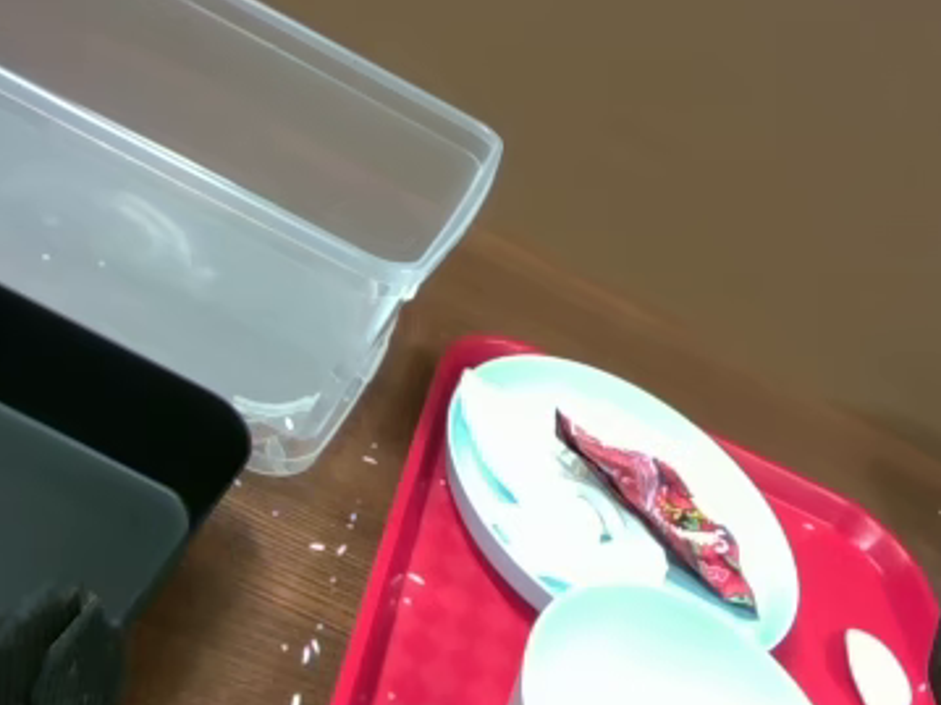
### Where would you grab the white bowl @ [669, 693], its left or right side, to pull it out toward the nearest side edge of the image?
right

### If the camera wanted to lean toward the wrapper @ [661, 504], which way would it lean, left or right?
right

